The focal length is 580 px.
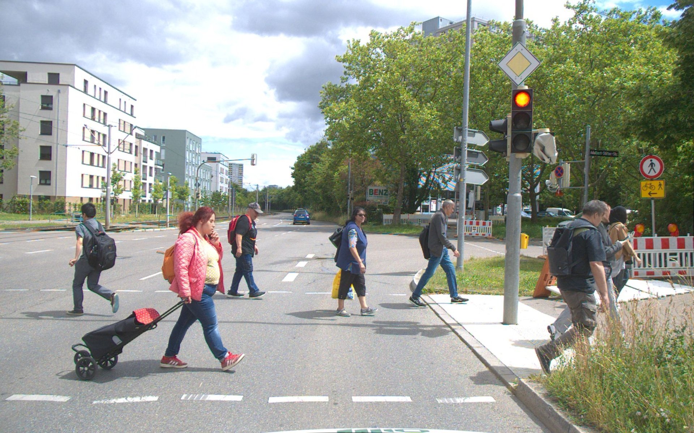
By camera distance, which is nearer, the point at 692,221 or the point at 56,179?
the point at 692,221

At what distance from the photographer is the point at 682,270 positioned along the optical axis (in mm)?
14048

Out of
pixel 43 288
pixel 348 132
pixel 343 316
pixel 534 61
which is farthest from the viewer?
pixel 348 132

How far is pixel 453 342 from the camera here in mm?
7004

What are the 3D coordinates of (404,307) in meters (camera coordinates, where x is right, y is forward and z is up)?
(0.86, 9.60, -1.48)

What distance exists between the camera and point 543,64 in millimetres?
7755

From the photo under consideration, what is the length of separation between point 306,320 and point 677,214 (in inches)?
575

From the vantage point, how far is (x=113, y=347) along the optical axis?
205 inches

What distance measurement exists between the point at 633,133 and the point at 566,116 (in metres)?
21.3

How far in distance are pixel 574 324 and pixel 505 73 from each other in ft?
12.3

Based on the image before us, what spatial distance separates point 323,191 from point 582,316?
69222mm

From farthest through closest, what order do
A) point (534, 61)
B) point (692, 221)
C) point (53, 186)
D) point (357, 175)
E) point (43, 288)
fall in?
point (53, 186) > point (357, 175) > point (692, 221) > point (43, 288) > point (534, 61)

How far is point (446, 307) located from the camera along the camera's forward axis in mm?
9338

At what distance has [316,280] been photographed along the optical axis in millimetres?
12809

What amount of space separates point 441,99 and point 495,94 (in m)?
6.53

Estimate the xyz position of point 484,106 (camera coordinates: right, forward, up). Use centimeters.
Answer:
(1018, 4521, 786)

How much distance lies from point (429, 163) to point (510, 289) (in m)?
33.1

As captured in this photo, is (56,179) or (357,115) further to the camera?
(56,179)

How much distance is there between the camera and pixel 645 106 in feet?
52.6

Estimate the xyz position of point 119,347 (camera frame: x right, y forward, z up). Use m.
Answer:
(-2.11, 5.26, -1.15)

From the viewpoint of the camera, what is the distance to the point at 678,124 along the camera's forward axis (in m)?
15.6

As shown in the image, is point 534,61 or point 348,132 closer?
point 534,61

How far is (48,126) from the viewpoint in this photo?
7025 cm
